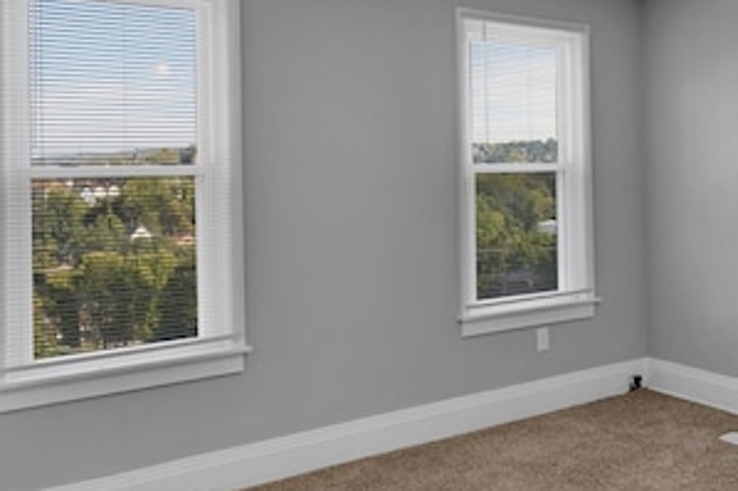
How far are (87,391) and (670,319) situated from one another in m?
3.11

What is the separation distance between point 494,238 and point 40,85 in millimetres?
2314

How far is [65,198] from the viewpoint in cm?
348

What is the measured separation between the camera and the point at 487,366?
4.49 metres

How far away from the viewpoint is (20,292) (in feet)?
11.2

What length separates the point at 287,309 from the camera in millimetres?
3918

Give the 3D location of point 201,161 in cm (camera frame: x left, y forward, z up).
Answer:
(68, 373, 36)

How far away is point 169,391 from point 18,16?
5.05ft

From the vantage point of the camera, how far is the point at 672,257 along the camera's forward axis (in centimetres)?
485

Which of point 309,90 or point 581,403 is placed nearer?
point 309,90

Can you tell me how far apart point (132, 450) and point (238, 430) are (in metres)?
0.43

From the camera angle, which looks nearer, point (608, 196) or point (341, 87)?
point (341, 87)

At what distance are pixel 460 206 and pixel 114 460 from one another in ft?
6.21

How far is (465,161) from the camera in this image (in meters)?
4.35

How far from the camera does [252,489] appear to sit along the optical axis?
381cm

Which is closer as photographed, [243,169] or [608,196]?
[243,169]

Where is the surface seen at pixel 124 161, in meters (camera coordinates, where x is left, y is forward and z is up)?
(0.94, 3.59, 0.34)

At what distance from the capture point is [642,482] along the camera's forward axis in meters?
3.60

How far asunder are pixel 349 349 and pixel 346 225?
56 cm

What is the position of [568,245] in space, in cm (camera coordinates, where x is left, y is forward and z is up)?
(-115, 486, 0)

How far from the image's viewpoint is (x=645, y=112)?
16.2 ft
